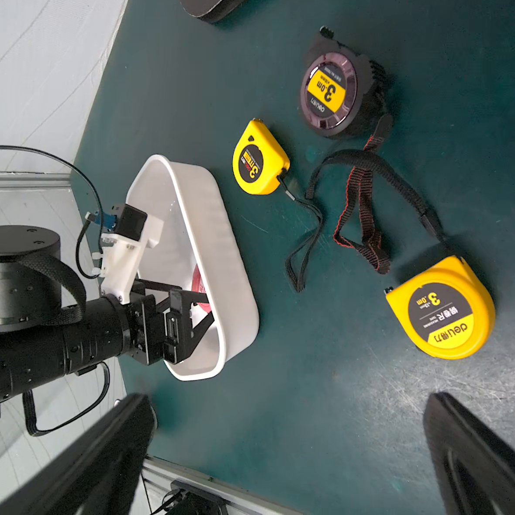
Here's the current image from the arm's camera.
**Question:** To grasp the black tape measure at [346, 81], what opening width is needed? Round it.
**Answer:** 6 cm

**Question:** How far is the yellow tape measure at [442, 304] from where the picture was taken? Round it.
**Answer:** 19 cm

